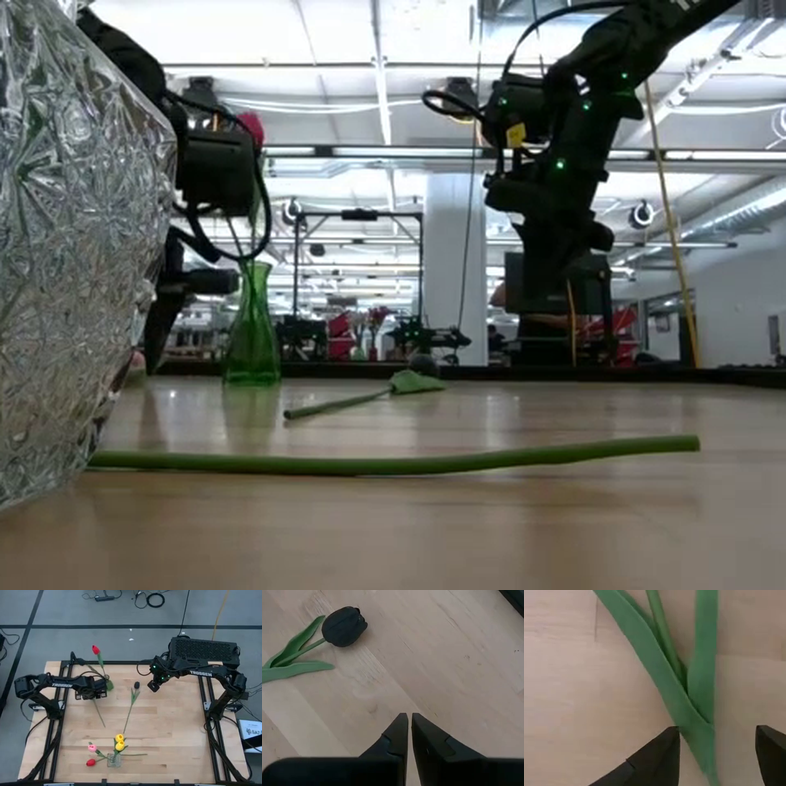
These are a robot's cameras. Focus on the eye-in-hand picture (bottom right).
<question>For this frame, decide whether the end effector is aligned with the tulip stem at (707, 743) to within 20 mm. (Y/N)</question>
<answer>Y</answer>
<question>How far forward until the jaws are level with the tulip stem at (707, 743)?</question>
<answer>about 0.8 cm</answer>
